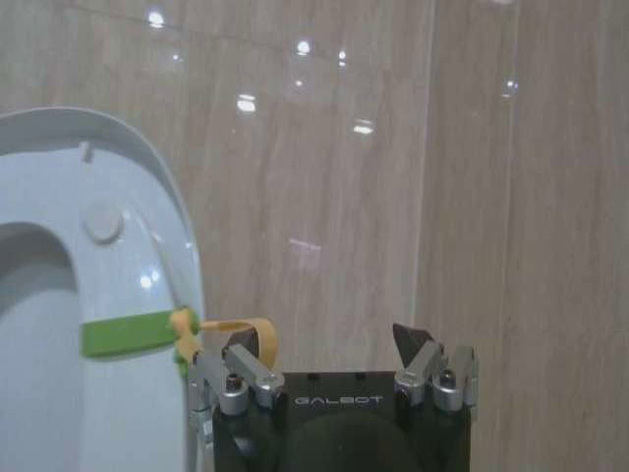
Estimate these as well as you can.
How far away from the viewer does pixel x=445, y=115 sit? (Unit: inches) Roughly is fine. 22
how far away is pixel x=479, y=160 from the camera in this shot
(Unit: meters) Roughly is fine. 0.45
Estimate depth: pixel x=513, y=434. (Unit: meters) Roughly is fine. 0.33
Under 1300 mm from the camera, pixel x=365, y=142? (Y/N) Y
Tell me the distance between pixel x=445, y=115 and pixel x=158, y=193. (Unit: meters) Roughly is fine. 0.48
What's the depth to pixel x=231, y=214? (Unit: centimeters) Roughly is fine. 57
